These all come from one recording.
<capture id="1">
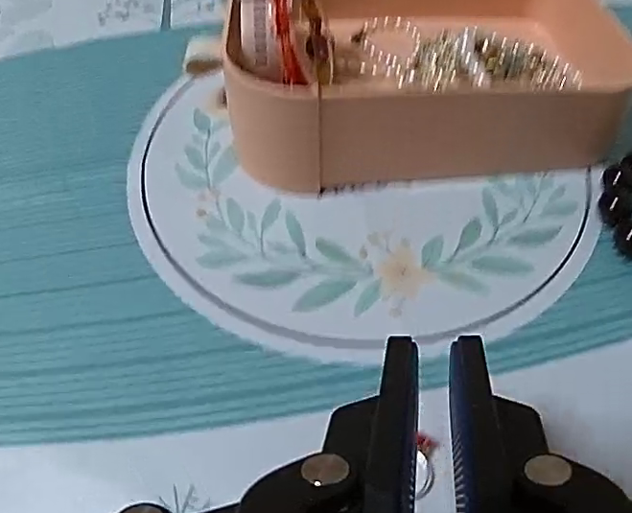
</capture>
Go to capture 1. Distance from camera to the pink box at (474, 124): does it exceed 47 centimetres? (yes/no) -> No.
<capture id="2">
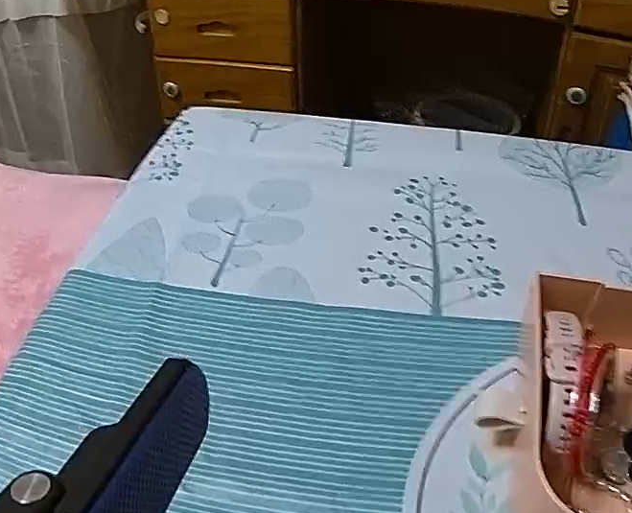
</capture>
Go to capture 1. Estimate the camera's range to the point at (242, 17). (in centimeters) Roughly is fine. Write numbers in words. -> Twenty-three centimetres.
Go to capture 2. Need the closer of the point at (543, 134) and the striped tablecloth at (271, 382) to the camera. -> The striped tablecloth at (271, 382).
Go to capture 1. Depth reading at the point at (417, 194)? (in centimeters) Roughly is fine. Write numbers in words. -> Twenty-three centimetres.
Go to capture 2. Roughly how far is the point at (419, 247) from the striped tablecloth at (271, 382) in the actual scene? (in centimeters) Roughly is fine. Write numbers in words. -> Thirteen centimetres.
